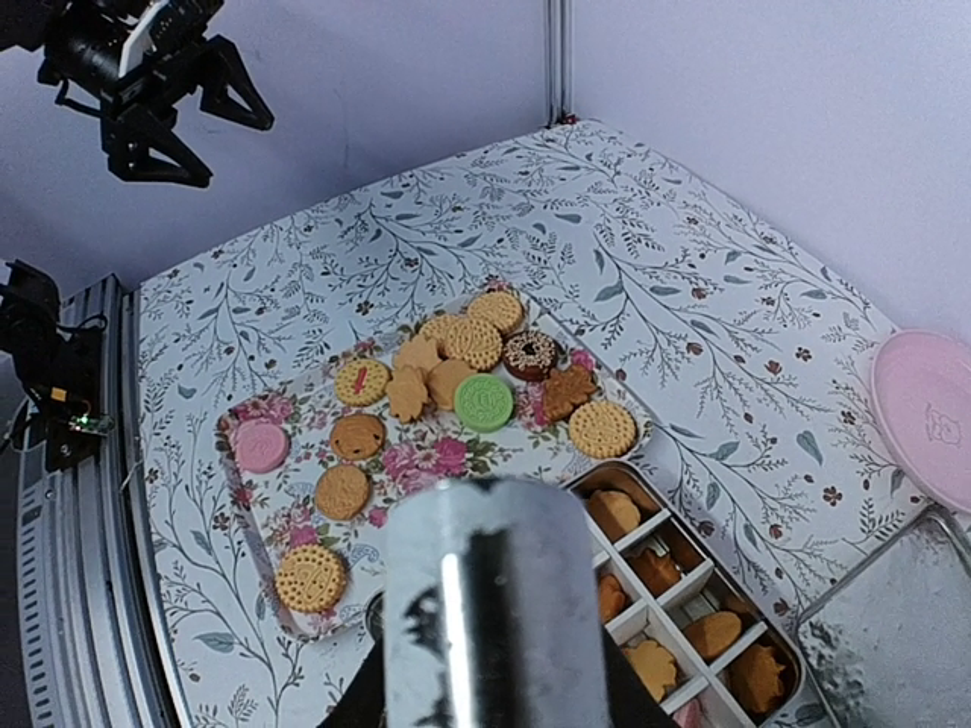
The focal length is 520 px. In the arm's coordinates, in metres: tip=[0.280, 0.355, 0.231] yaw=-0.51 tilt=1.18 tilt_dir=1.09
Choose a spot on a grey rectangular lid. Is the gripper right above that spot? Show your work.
Grey rectangular lid: at (885, 643)
Going straight down, the gripper lands at: (494, 625)
Offset right in the image ≈ 0.247 m
Offset up in the image ≈ -0.007 m
Image right, in the arm's axes = (cos(yaw), sin(yaw)) = (cos(-0.51), sin(-0.51)) = (0.873, -0.488)
Image up, in the arm's axes = (-sin(yaw), cos(yaw)) = (0.488, 0.873)
Move = offset right × image right + offset up × image up = 0.247 × (0.873, -0.488) + (-0.007) × (0.488, 0.873) = (0.212, -0.127) m
New position = tip + move = (0.280, 0.355) + (0.212, -0.127) = (0.492, 0.228) m
Length of the move = √(0.212² + (-0.127)²) = 0.247 m
Lined up (within 0.02 m)? 0.247 ≥ 0.02, so no
